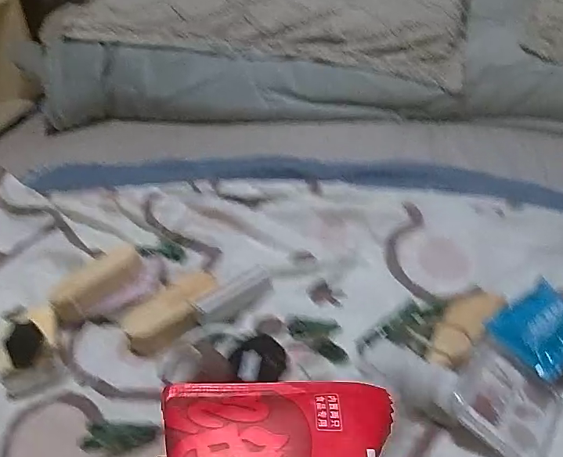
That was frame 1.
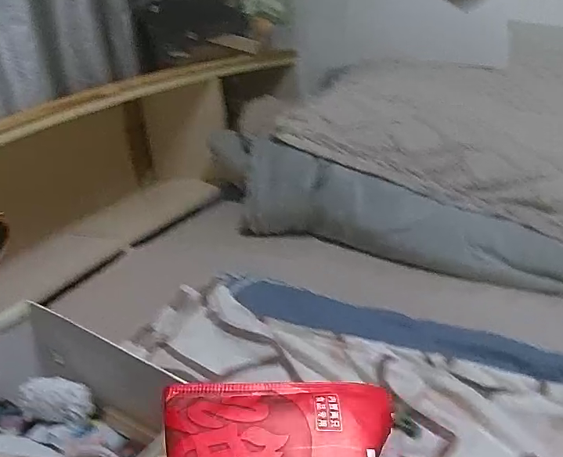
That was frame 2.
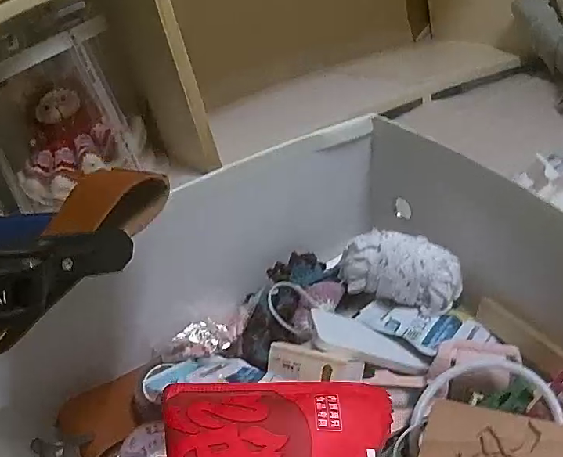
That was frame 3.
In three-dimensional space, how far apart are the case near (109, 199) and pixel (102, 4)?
Roughly 15.5 inches.
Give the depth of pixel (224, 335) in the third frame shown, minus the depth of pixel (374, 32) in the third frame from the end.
-16.5 inches.
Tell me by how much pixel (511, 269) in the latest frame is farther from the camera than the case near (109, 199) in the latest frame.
Roughly 2.9 inches.
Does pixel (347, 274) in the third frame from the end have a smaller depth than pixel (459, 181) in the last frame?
No.
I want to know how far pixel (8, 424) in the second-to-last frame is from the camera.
Roughly 16.1 inches.
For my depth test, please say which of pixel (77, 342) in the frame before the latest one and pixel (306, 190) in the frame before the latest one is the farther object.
Pixel (306, 190) in the frame before the latest one.
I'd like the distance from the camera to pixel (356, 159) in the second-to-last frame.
Roughly 32.4 inches.
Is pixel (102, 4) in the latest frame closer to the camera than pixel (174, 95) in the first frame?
Yes.
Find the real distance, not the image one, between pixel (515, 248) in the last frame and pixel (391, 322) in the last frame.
Roughly 3.7 inches.
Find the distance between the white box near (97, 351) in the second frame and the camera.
Roughly 16.6 inches.
